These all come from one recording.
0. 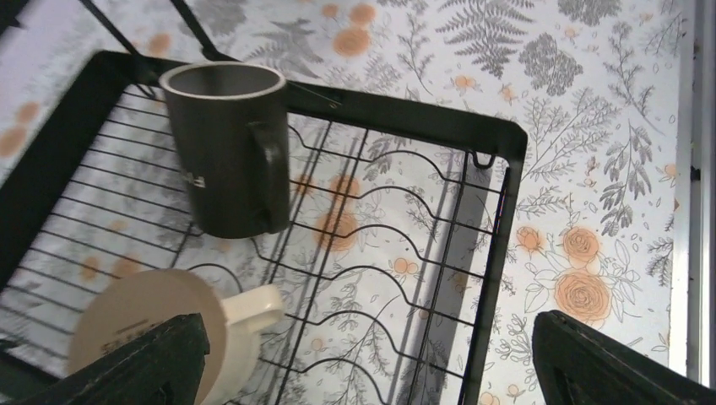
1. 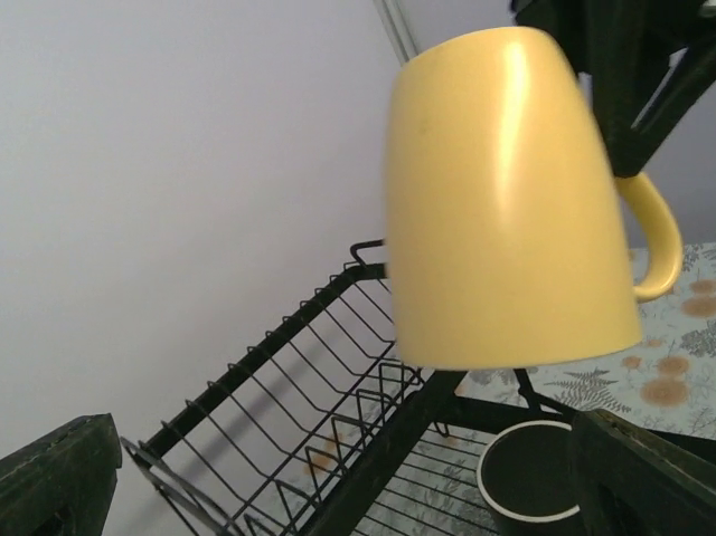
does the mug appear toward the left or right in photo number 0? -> left
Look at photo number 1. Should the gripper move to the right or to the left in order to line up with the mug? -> right
